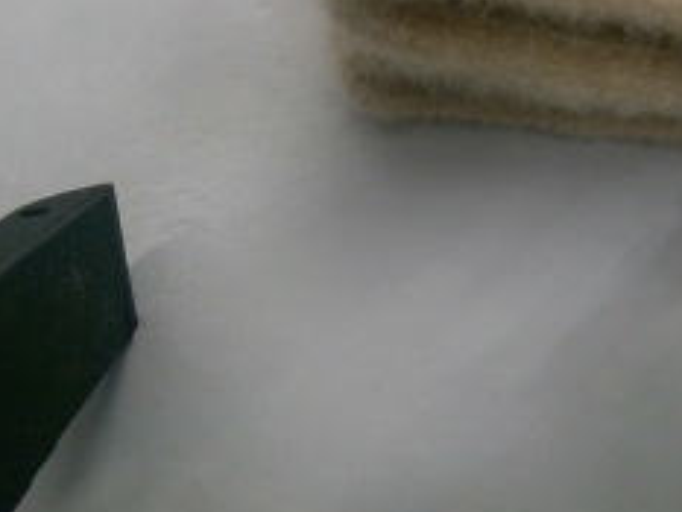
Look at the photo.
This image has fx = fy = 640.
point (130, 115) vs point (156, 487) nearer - point (156, 487)
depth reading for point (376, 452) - 8.9cm
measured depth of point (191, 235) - 10.3cm
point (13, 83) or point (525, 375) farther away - point (13, 83)
